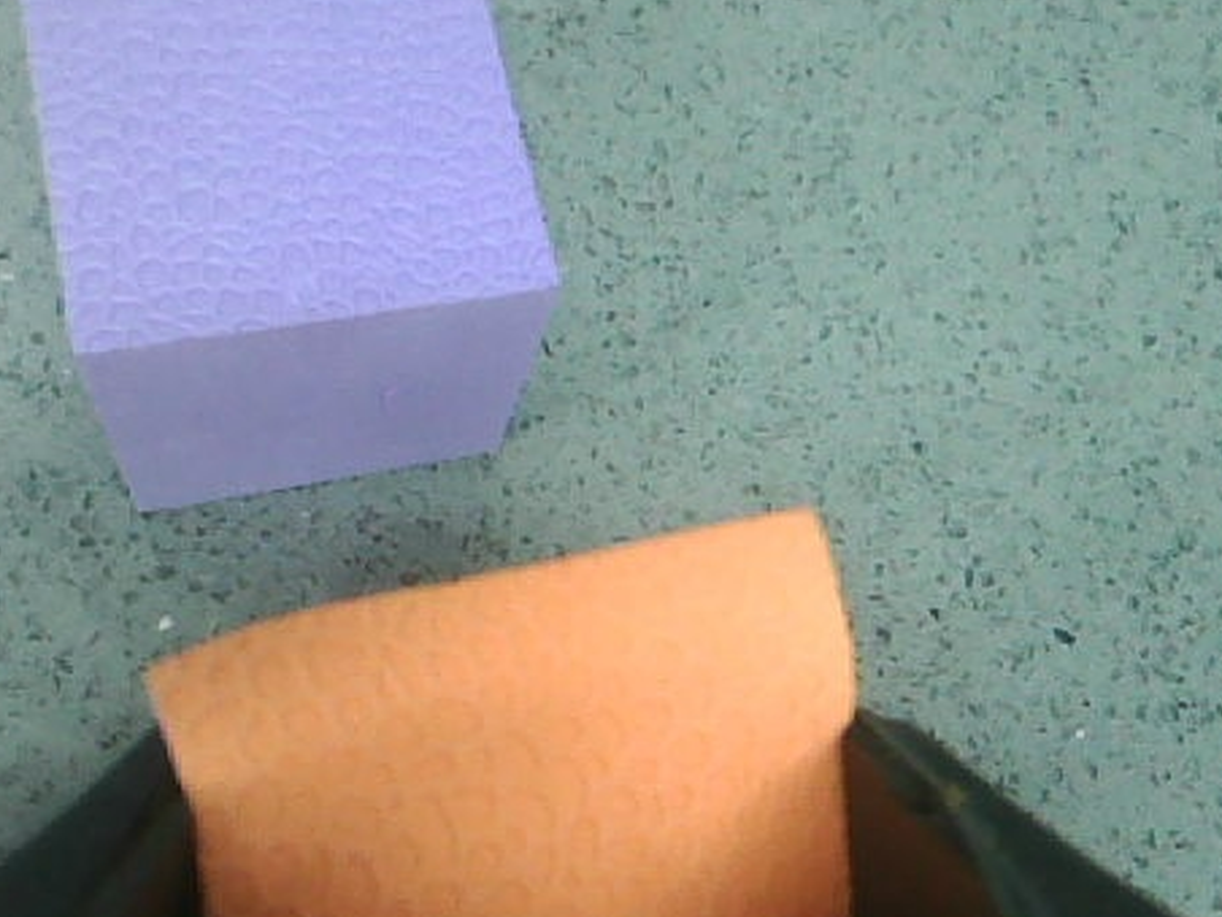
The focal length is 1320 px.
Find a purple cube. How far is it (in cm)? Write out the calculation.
Pixel: (290, 190)
Edges: (56, 230), (527, 161)
Apparent span = sqrt((527 - 56)^2 + (230 - 161)^2) = 476 px
True span: about 5.9 cm
Depth = focal length * true span / apparent span = 1320 * 5.9 / 476 = 16.4 cm
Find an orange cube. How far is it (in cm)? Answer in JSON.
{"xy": [520, 839], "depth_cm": 10.6}
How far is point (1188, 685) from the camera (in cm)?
22.7
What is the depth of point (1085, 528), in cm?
23.4
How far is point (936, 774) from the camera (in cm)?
10.1
